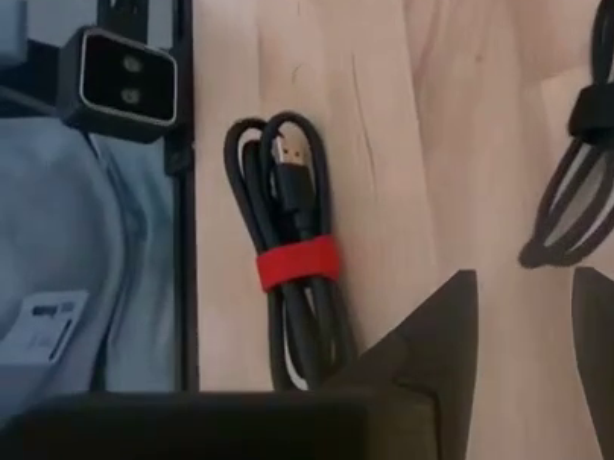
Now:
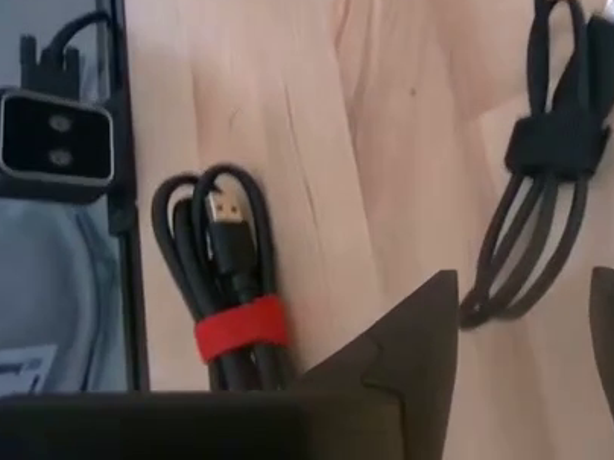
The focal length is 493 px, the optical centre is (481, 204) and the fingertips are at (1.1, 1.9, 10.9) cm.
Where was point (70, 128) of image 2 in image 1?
[140, 70]
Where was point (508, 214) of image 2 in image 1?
[567, 173]
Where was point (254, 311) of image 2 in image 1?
[313, 248]
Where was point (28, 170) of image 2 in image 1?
[102, 105]
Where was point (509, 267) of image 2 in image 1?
[566, 220]
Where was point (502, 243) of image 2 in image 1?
[560, 199]
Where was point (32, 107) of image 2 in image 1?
[109, 46]
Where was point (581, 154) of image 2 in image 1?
out of view
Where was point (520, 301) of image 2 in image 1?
[578, 248]
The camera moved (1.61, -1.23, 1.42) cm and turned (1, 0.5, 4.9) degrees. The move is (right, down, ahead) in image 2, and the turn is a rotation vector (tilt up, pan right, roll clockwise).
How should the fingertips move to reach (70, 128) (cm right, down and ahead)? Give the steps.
Match in image 1: (140, 70)
Lens distortion: small
Without the rotation = (140, 70) rotated by (-1, -0.5, -4.9) degrees = (125, 108)
Parallax in x = 125 − 70 = 55 px
Pixels from centre = 125 − 481 = -356 px
Depth = (focal length × move right − pixels from centre × move ahead) / parallax = (493 × 1.61 − (-356) × 1.42) / 55 = (793.73 − (-505.52)) / 55 = 1299.25 / 55 = 23.6 cm
Right of the camera ≈ -19.9 cm
Down from the camera ≈ -3.7 cm
Offset = (right, down, depth) − fingertips = (-19.9, -3.7, 23.6) − (1.1, 1.9, 10.9) = (-21.0, -5.6, 12.7) cm
Would the fingertips close on that exact spot? no
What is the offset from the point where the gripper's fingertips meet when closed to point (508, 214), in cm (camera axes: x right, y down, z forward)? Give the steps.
Match in image 1: (567, 173)
Lens distortion: small
Without the rotation = (567, 173) rotated by (-1, -0.5, -4.9) degrees = (560, 175)
Parallax in x = 560 − 508 = 52 px
Pixels from centre = 560 − 481 = 79 px
Depth = (focal length × move right − pixels from centre × move ahead) / parallax = (493 × 1.61 − 79 × 1.42) / 52 = (793.73 − 112.18) / 52 = 681.55 / 52 = 13.1 cm
Right of the camera = (x − centre x) × depth / focal length = (508 − 481) × 13.1 / 493 = 0.7 cm
Down from the camera = (y − centre y) × depth / focal length = (214 − 204) × 13.1 / 493 = 0.3 cm
Offset = (right, down, depth) − fingertips = (0.7, 0.3, 13.1) − (1.1, 1.9, 10.9) = (-0.4, -1.6, 2.2) cm
Would the fingertips close on that exact spot? no
